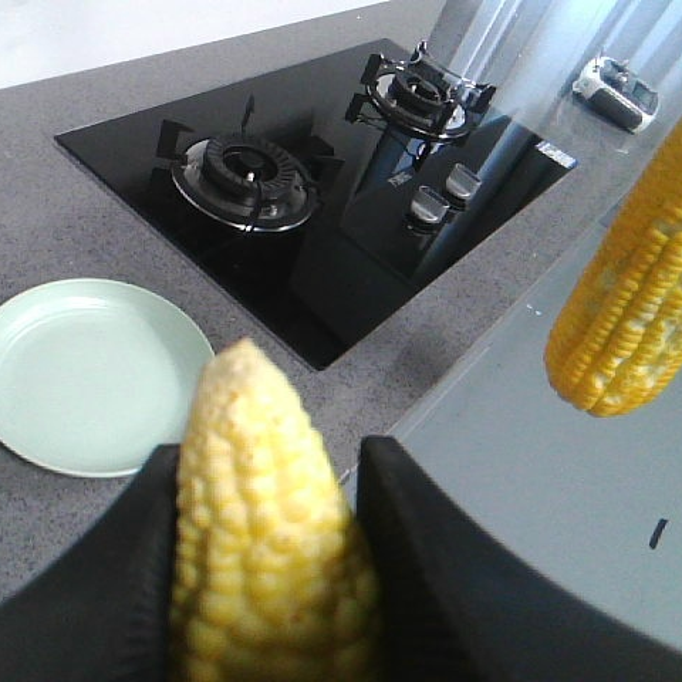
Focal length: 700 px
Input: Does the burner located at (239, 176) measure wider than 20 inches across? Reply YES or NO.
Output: NO
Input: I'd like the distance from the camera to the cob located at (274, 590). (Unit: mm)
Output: Relative to the camera, the cob located at (274, 590) sits at a depth of 84 millimeters.
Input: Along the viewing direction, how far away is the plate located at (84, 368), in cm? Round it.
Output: In camera coordinates, the plate located at (84, 368) has a depth of 58 centimeters.
